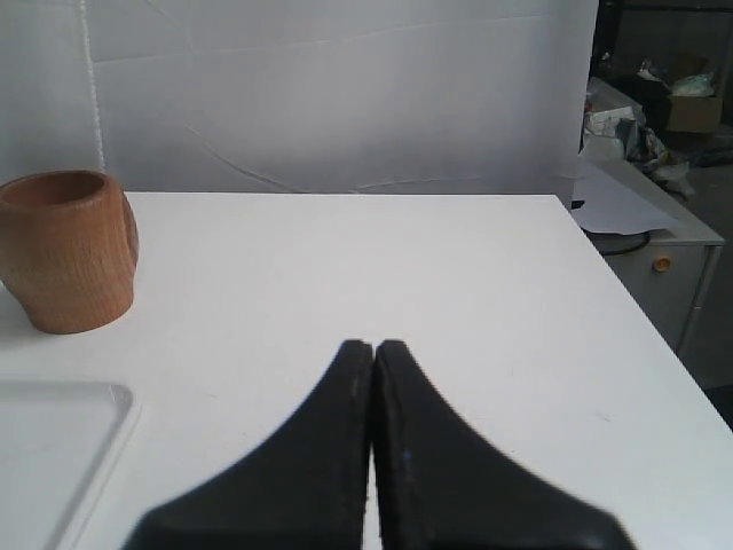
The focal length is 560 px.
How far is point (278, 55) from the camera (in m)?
0.74
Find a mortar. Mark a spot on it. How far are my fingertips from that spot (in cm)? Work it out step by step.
Where the fingertips would meet: at (374, 410), depth ≈ 12.0 cm
Mortar: at (67, 250), depth ≈ 41.6 cm
Ahead = object depth - fingertip depth = 41.6 - 12.0 = 29.6 cm
Right of the fingertips ≈ -22.1 cm
Down from the fingertips ≈ -3.5 cm
Straight-line distance = sqrt(ahead^2 + right^2 + down^2) = sqrt(29.6^2 + (-22.1)^2 + (-3.5)^2) = 37.1 cm
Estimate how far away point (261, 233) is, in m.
0.62
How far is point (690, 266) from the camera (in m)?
0.93
